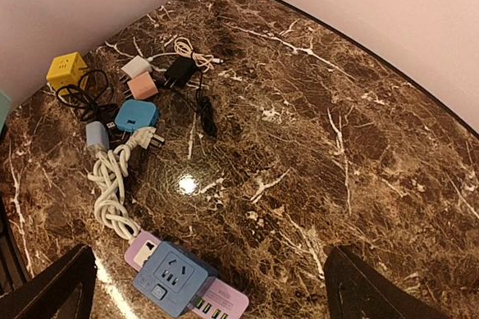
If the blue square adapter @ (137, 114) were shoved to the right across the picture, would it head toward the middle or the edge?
the middle
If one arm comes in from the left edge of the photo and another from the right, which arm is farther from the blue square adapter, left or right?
right
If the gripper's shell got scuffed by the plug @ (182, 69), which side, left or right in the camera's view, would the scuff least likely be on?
right
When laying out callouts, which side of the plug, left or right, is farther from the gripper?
left
